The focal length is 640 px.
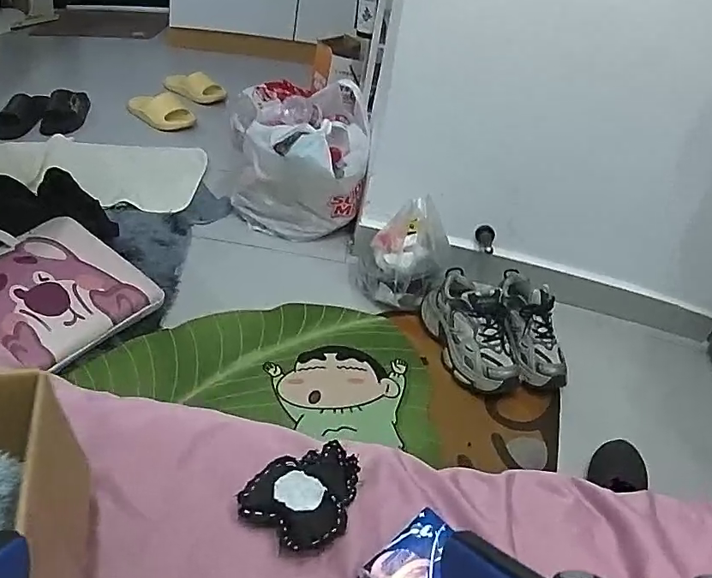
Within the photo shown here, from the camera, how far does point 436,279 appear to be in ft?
4.015

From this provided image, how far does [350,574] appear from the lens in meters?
0.316

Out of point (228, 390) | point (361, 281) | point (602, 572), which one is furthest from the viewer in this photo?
point (361, 281)

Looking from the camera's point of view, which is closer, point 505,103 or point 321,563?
point 321,563

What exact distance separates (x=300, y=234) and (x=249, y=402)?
47.4 cm

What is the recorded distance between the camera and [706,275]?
52.70 inches

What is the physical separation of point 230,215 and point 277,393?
0.537 meters

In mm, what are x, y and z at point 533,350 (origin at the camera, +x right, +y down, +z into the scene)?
(323, 102, 1121)

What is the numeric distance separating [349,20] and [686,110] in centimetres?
144.1

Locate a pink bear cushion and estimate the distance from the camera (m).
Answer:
(53, 302), 0.943 m

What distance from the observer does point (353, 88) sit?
136.2cm

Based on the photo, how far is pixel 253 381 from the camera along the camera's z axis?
1034 mm

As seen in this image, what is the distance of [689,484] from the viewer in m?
1.068

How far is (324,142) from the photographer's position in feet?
4.040

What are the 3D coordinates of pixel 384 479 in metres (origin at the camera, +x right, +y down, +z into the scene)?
(0.018, 0.111, 0.364)

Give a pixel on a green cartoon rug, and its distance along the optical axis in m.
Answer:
(314, 371), 1.076 m

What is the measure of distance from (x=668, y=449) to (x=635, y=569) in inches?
36.10

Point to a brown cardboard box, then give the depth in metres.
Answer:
(53, 465), 0.240 metres

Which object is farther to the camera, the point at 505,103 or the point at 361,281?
the point at 361,281

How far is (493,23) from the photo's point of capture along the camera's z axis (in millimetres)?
1083
